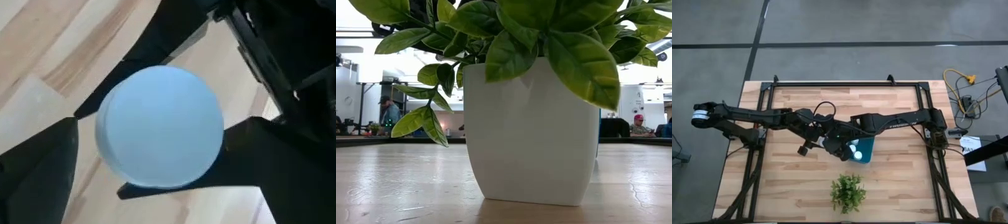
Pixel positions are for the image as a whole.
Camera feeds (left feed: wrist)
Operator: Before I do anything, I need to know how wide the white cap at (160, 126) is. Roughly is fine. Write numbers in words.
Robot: thirty-eight millimetres
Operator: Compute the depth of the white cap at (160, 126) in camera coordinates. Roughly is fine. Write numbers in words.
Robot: ninety-six millimetres
